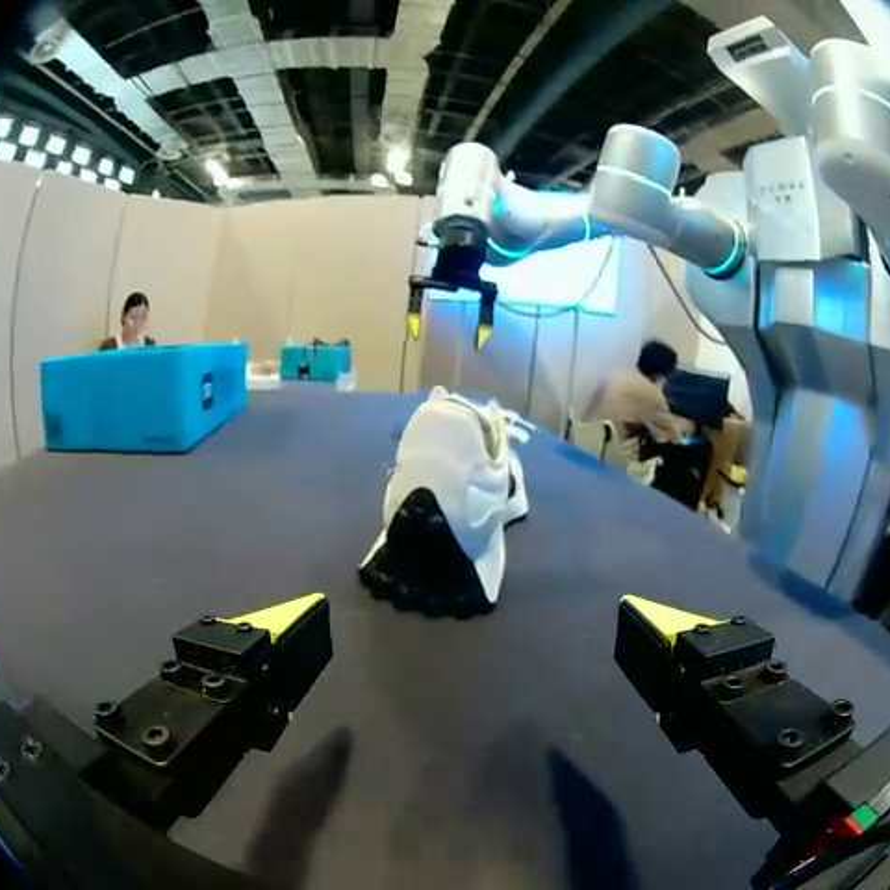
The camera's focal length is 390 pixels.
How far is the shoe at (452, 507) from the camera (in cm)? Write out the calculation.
True size ≈ 13.3 cm
Endpoints: (420, 611), (486, 404)
Size in the image = √((486 − 420)² + (611 − 404)²) = 217 px
Depth = focal length × true size / size in the image = 390 × 13.3 / 217 = 23.9 cm
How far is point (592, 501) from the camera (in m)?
0.447
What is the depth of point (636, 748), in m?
0.131
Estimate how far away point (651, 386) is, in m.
2.042
